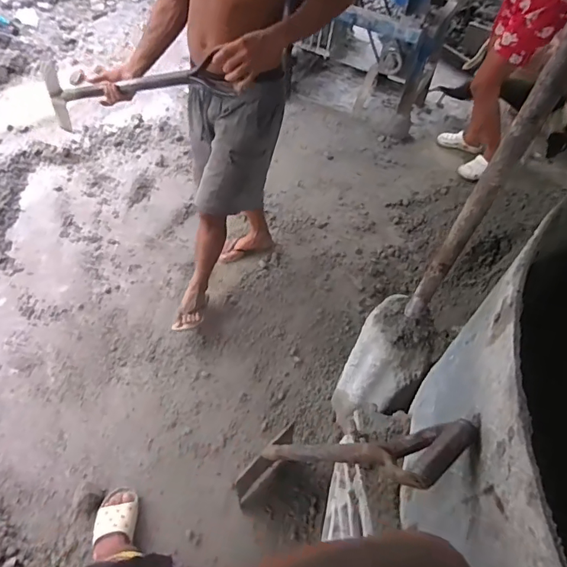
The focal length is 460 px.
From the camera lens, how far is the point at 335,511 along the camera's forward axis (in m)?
1.15

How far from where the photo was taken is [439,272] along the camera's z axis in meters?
1.03

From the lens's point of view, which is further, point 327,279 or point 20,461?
point 327,279

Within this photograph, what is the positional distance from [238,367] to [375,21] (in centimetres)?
203.2

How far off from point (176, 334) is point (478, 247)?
53.20 inches

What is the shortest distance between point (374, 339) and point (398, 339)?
7.5 centimetres

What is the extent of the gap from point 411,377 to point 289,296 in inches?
34.73

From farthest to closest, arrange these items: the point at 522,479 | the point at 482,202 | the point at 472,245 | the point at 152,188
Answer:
the point at 152,188 > the point at 472,245 > the point at 482,202 > the point at 522,479

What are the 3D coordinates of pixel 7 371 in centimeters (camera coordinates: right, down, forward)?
(-99.2, 31.6, 164.4)

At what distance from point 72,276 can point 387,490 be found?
1.58 metres

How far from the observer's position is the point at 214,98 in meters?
1.31

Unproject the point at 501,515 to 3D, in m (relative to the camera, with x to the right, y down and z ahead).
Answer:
(0.261, 0.278, 0.547)

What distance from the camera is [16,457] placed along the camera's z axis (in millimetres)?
1463

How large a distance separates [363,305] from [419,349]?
2.709 ft

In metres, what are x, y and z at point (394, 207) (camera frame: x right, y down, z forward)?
(0.597, -0.409, 2.460)

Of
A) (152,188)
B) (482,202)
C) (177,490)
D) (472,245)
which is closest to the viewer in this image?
(482,202)

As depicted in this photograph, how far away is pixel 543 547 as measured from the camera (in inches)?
18.57

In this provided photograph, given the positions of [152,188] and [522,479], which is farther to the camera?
[152,188]

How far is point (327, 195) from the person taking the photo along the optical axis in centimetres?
247.1

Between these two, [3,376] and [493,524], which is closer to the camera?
[493,524]

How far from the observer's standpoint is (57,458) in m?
1.47

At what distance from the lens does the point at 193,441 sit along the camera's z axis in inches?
60.88

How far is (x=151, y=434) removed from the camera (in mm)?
1540
